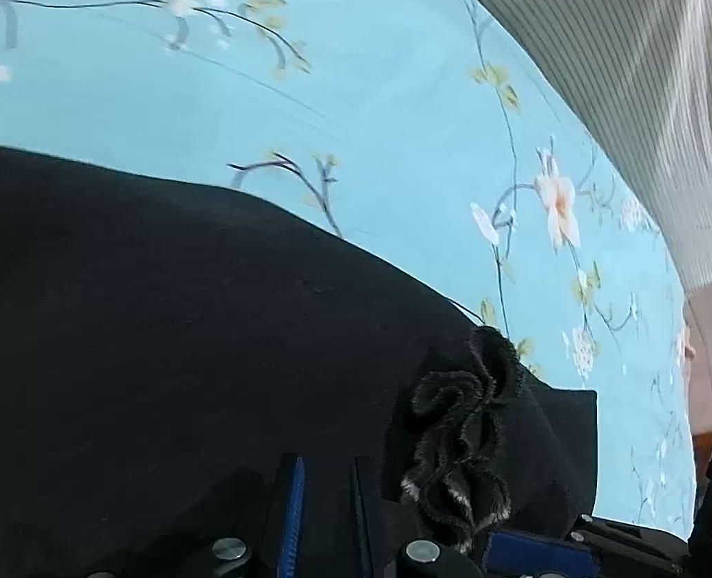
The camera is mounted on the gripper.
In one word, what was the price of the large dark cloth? Unknown
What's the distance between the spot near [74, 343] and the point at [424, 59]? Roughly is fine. 30 centimetres.
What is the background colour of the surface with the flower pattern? Light blue
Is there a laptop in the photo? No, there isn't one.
